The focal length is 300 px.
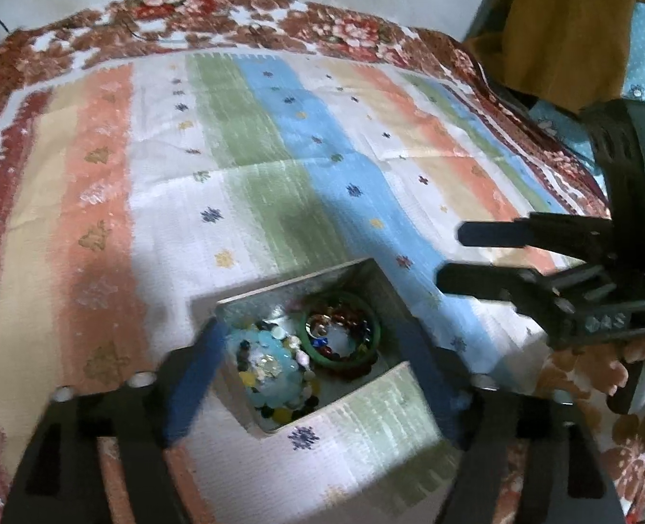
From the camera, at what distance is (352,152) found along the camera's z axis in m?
0.43

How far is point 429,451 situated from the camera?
22.6 centimetres

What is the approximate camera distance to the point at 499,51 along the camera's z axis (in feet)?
3.06

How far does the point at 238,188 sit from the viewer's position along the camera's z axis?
329 mm

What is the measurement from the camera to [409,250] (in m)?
0.35

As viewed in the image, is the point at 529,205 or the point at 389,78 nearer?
the point at 529,205

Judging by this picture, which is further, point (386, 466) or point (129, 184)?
point (129, 184)

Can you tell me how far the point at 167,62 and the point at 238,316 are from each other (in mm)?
565

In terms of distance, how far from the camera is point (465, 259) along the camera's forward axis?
379 mm

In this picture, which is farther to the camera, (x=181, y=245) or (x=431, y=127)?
(x=431, y=127)

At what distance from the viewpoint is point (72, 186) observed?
0.838ft

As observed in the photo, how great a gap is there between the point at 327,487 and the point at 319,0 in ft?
4.21

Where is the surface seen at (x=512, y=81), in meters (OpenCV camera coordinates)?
(0.826, -0.756, 0.891)

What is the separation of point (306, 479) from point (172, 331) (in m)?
0.16

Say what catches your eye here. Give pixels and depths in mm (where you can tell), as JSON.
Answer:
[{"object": "green bangle", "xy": [373, 319]}, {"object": "square metal tin", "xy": [370, 274], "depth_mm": 255}, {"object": "floral blanket", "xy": [212, 12], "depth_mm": 612}, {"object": "striped cloth", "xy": [259, 170], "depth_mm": 354}, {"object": "dark red bead bracelet", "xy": [347, 315]}]

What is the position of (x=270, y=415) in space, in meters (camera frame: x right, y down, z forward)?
(-0.040, 0.122, 0.210)

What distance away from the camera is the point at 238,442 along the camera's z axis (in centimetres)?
19.0

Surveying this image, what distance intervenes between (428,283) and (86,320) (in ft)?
1.17
